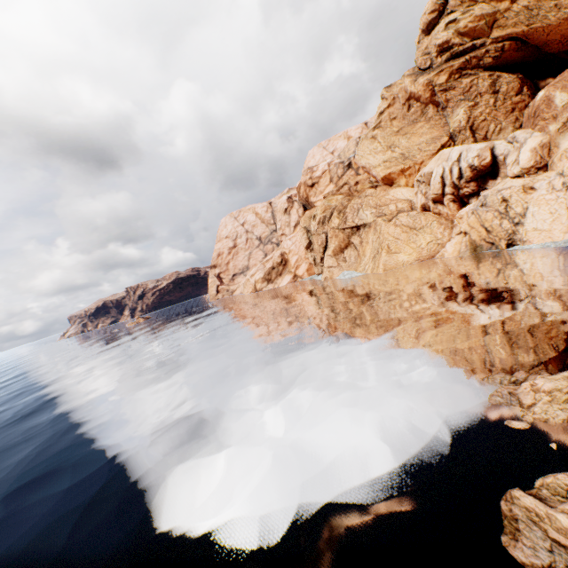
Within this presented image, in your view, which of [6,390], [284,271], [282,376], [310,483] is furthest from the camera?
[284,271]

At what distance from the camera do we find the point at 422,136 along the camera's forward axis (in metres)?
44.6

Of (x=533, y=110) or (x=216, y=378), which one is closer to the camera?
(x=216, y=378)

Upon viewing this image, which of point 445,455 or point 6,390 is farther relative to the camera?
point 6,390

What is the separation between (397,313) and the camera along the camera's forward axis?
20781 mm

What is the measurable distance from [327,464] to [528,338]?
10195mm

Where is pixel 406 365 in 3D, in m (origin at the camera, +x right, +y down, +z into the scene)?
(5.65, 3.76, 13.14)

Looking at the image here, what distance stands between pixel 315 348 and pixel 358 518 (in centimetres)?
1230

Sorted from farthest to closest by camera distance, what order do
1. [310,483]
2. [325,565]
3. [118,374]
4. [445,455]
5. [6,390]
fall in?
[6,390] > [118,374] > [310,483] > [445,455] > [325,565]

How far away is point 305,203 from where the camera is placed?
255 feet

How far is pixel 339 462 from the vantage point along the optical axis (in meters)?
8.70

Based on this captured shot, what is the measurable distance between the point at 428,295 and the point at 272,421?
16794mm

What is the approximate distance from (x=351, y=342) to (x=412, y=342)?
387cm

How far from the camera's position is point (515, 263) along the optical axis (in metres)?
24.0

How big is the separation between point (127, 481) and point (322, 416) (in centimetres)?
802

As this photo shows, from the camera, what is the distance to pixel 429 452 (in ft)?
26.3

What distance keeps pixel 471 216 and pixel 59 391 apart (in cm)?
5003

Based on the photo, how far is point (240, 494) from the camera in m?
8.62

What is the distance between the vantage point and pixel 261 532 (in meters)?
7.24

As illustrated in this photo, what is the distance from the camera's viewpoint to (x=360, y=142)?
54281 millimetres

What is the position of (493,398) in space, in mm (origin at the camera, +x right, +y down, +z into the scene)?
(6686, 3633, 9047)

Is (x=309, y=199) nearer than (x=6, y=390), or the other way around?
(x=6, y=390)

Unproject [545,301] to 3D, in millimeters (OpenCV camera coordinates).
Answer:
(13855, 917, 15055)
